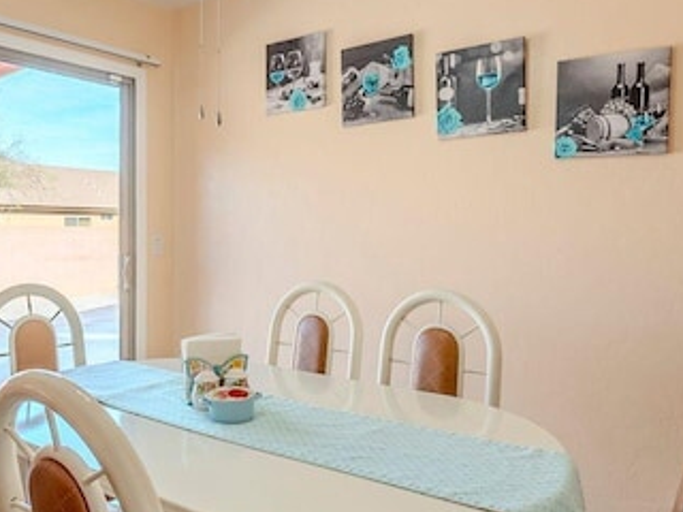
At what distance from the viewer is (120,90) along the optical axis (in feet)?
10.2

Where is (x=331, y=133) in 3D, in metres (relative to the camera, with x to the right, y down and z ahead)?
(-0.05, -0.54, 2.74)

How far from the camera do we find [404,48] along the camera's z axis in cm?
250

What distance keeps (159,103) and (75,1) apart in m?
0.64

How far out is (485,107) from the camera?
91.9 inches

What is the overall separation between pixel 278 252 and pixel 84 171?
104 centimetres

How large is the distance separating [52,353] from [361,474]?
4.05ft

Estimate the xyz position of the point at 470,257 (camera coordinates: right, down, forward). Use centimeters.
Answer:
(47, 0, 241)

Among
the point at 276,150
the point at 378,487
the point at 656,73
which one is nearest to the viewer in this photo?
the point at 378,487

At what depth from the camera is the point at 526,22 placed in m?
2.26

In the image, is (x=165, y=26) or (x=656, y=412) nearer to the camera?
(x=656, y=412)

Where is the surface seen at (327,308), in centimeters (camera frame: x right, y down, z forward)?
(-7, 22, 278)

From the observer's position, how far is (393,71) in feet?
8.31

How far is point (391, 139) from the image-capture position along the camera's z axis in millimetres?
2578

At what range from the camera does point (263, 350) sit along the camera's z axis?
3000 mm

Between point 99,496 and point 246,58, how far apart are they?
8.34ft

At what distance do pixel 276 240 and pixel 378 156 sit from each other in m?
0.65

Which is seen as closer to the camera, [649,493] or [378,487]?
[378,487]

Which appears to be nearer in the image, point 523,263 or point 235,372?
point 235,372

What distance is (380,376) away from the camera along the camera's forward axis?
6.65ft

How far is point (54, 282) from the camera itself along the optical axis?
285 centimetres

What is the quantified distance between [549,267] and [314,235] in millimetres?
1006

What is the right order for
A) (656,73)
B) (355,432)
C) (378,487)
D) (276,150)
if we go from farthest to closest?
(276,150), (656,73), (355,432), (378,487)
